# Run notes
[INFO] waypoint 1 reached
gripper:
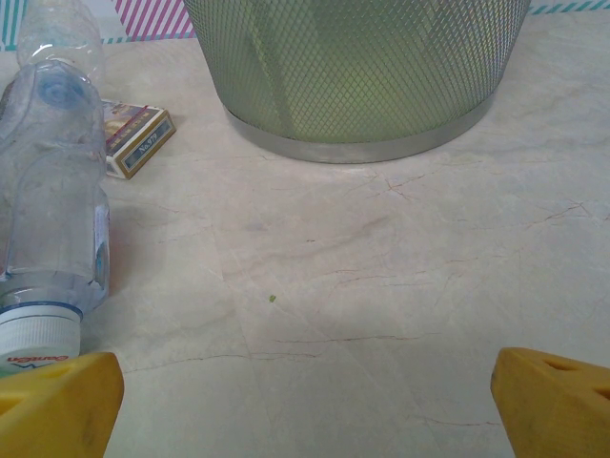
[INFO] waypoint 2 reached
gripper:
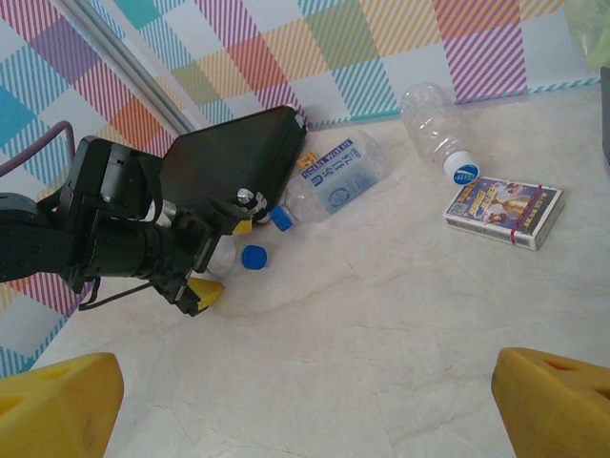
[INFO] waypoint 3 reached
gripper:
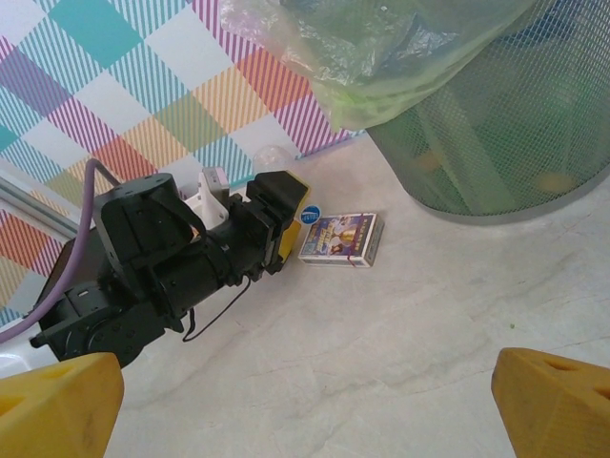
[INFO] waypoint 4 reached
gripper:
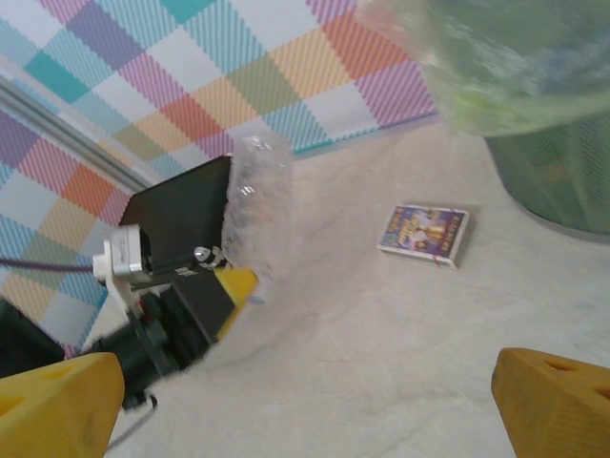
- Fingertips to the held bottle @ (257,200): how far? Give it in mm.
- 263 millimetres
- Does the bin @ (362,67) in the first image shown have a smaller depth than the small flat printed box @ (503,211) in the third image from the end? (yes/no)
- yes
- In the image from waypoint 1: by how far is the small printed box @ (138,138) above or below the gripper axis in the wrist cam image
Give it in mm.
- up by 15 millimetres
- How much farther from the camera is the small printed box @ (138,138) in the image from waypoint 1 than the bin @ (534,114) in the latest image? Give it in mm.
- 44 millimetres
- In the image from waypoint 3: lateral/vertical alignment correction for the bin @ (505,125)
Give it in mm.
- right by 138 millimetres, up by 25 millimetres
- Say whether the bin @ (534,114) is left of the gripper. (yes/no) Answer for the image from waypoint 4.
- no
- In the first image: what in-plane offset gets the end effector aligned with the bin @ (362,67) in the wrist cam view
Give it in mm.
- right by 28 millimetres, up by 63 millimetres
